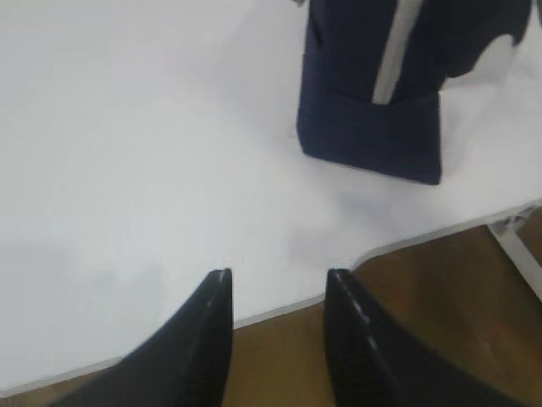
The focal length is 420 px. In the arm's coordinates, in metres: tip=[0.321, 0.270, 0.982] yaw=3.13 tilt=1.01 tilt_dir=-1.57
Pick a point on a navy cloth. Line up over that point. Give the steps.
Navy cloth: at (390, 137)
Going straight down, the gripper lands: below the picture
Error right in the picture ≈ 0.099 m
Error up in the picture ≈ 0.213 m
Picture right, in the arm's axes = (cos(yaw), sin(yaw)) = (cos(3.13), sin(3.13)) = (-1.000, 0.012)
Picture up, in the arm's axes = (-sin(yaw), cos(yaw)) = (-0.012, -1.000)
Move = error right × picture right + error up × picture up = 0.099 × (-1.000, 0.012) + 0.213 × (-0.012, -1.000) = (-0.102, -0.212) m
Target = tip + move = (0.321, 0.270) + (-0.102, -0.212) = (0.219, 0.058) m
Length of the move = √((-0.102)² + (-0.212)²) = 0.235 m
Already lined up (within 0.02 m)? 0.235 ≥ 0.02, so no
